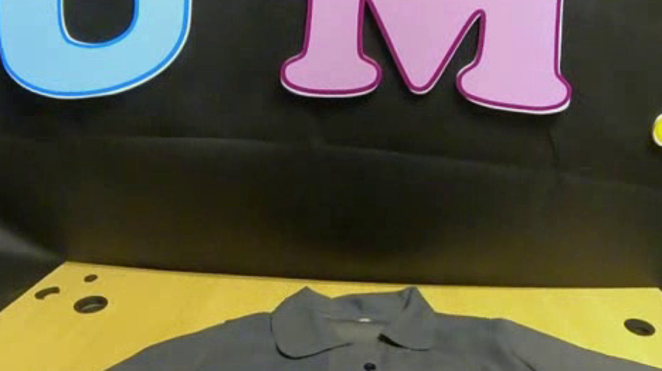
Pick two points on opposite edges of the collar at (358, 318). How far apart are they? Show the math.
Real span: about 22.8 cm
Edge pixels: (271, 324), (436, 313)
Span in pixels = sqrt((436 - 271)^2 + (324 - 313)^2) = 165 px
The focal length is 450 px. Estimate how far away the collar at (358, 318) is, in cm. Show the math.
Distance from the camera = focal length * real span / span in pixels = 450 * 22.8 / 165 = 62.2 cm
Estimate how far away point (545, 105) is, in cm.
48.6
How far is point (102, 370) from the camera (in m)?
0.485
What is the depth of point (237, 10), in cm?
45.6
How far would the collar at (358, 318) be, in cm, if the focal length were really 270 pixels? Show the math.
Distance from the camera = focal length * real span / span in pixels = 270 * 22.8 / 165 = 37.3 cm
